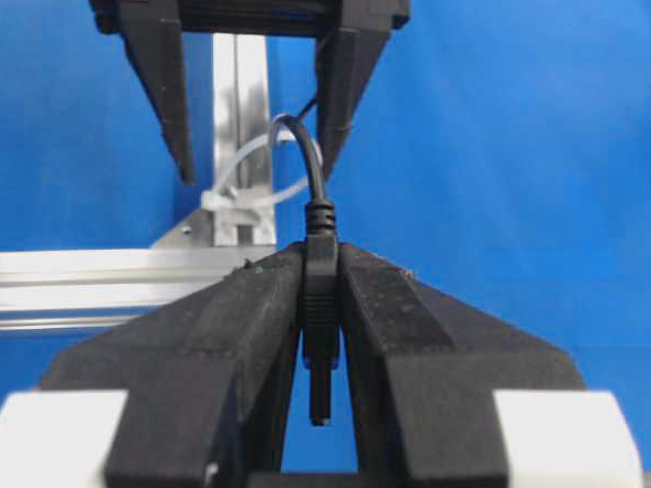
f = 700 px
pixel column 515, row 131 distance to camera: 43.4 centimetres
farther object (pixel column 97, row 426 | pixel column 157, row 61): Pixel column 157, row 61
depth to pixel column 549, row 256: 38.6 centimetres
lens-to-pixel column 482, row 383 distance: 7.0 centimetres
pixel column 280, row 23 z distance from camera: 26.3 centimetres
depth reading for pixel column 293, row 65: 44.1 centimetres
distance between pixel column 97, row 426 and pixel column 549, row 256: 35.2 centimetres
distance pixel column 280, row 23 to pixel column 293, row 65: 18.0 centimetres
